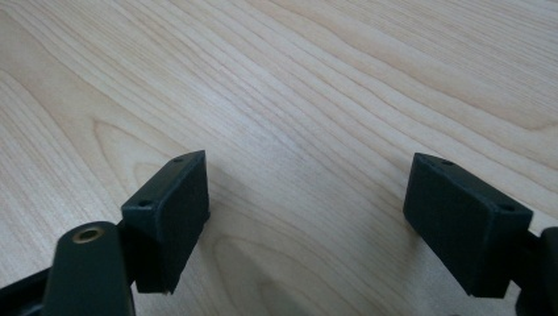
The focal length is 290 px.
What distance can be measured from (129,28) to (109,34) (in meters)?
0.011

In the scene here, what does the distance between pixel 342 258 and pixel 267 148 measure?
0.165ft

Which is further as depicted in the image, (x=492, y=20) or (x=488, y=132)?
(x=492, y=20)

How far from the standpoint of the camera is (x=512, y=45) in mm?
144

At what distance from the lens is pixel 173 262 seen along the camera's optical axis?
6.8 centimetres

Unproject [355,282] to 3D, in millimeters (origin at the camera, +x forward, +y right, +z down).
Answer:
(93, 25, 41)

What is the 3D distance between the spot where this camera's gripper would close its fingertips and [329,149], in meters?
0.016

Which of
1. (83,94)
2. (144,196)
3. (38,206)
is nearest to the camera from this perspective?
(144,196)

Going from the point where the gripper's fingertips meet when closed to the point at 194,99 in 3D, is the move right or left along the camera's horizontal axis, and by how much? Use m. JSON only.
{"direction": "left", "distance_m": 0.047}

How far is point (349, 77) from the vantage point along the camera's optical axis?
134 mm

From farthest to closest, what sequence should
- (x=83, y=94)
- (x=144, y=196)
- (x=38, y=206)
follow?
(x=83, y=94), (x=38, y=206), (x=144, y=196)

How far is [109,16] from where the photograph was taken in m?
0.157

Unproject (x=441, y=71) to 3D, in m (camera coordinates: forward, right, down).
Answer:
(0.136, 0.078, -0.041)

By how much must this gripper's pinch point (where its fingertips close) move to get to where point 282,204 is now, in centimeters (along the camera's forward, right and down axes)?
(-0.7, -0.7, 1.1)

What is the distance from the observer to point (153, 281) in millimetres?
65

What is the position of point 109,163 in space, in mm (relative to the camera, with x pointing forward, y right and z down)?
(114, -67, 2)

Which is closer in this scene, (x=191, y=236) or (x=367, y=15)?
(x=191, y=236)

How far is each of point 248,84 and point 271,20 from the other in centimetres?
4.7

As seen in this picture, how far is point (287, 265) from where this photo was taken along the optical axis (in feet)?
0.313

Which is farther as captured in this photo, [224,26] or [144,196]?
[224,26]

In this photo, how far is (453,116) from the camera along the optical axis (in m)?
0.124

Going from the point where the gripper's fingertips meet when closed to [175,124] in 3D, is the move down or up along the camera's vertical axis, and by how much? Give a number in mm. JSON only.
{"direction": "up", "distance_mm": 21}

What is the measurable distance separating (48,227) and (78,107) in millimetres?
54

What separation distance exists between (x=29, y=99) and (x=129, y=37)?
2.14 inches

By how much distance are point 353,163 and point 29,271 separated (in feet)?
0.392

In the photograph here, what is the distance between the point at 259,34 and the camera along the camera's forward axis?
0.487 ft

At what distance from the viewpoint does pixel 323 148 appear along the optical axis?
0.383 feet
